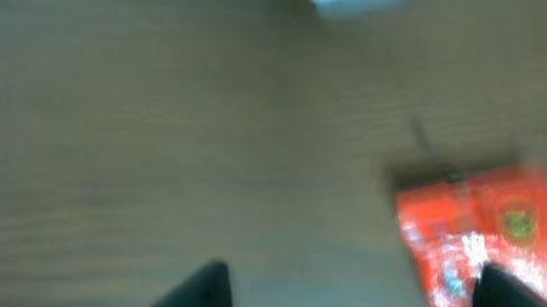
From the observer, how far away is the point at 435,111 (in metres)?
0.35

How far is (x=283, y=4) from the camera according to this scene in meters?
0.37

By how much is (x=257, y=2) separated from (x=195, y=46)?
0.06 meters

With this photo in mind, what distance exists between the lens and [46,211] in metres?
0.35

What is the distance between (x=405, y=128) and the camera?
0.35 metres

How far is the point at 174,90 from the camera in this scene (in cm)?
35.8

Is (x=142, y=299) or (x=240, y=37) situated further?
(x=240, y=37)

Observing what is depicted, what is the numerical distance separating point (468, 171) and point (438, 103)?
0.192 feet

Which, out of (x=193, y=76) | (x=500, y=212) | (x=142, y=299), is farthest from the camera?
(x=193, y=76)

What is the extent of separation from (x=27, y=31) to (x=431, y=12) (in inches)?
12.27

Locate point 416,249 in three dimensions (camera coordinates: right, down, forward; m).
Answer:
(0.096, 0.064, 0.303)

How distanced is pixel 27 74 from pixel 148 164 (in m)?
0.11

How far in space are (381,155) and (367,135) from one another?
1.9 cm

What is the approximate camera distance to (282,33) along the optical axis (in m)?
0.36

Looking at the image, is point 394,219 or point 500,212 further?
point 394,219

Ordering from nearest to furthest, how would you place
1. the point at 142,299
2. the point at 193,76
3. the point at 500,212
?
1. the point at 500,212
2. the point at 142,299
3. the point at 193,76

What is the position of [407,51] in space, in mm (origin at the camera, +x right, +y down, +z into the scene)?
(108, -82, 358)

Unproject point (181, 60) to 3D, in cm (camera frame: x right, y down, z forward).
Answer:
(-6.9, -7.1, 36.2)

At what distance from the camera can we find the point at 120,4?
1.212 feet

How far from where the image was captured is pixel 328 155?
1.143 feet

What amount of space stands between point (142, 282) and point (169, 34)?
18.1cm

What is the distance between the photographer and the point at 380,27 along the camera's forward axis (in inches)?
14.24

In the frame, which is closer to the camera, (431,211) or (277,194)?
(431,211)
